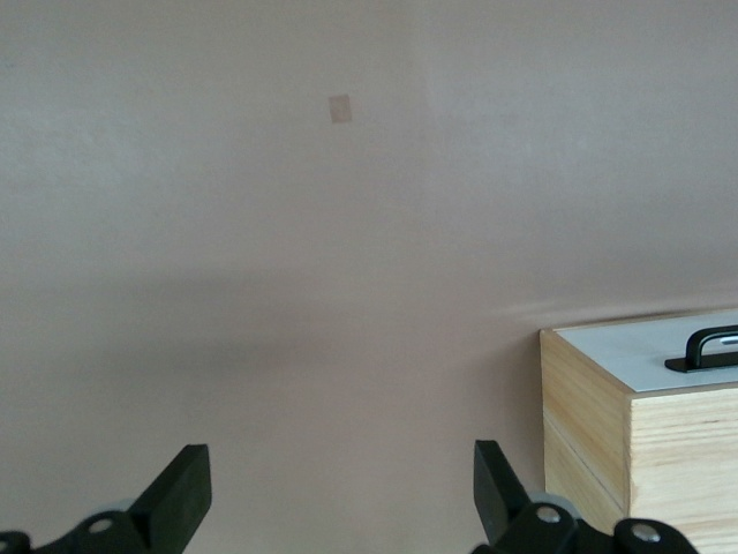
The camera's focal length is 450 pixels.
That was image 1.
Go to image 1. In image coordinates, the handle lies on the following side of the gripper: right.
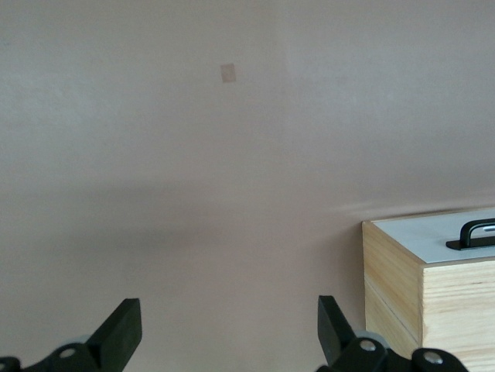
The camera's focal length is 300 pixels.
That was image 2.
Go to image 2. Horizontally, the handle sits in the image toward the right.
